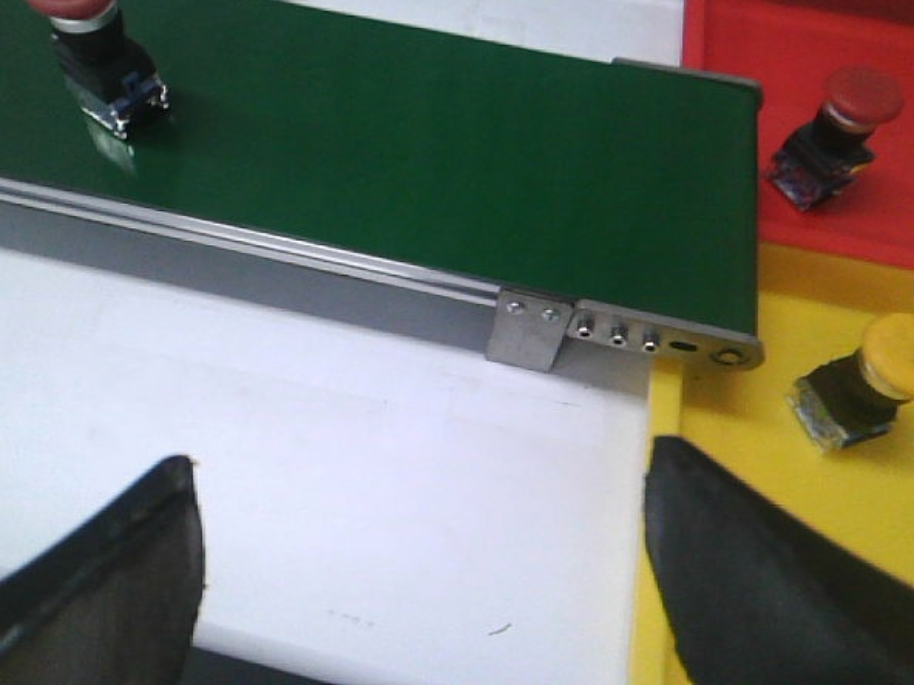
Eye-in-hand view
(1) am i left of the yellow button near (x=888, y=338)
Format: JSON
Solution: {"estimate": true}
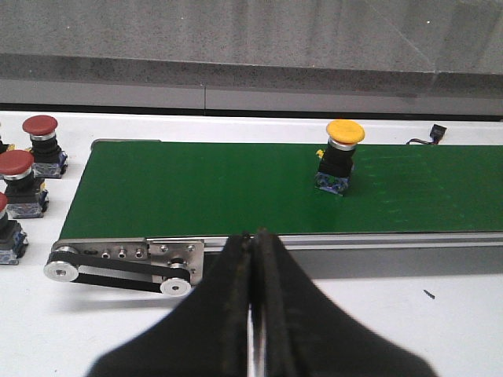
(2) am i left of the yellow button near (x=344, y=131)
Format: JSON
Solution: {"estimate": true}
